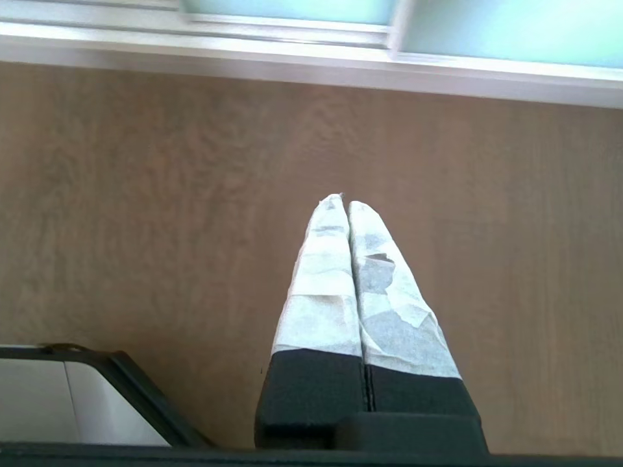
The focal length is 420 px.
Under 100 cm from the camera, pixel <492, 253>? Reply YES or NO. YES
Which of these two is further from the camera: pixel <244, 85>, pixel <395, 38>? I think pixel <244, 85>.
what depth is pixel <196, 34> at I'd estimate 64.9 cm.
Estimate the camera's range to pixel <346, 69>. It's 66.9 cm away.
